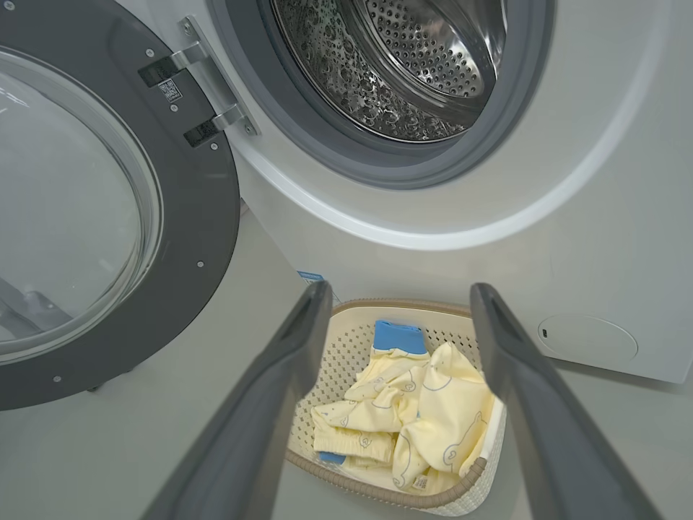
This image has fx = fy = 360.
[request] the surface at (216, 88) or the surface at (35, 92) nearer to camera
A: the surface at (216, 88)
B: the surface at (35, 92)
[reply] B: the surface at (35, 92)
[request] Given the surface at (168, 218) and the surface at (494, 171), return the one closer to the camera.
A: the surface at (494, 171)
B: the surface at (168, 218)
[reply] A: the surface at (494, 171)
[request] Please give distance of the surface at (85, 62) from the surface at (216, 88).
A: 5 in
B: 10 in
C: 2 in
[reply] A: 5 in
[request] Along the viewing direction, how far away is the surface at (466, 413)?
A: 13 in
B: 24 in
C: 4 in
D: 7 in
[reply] A: 13 in
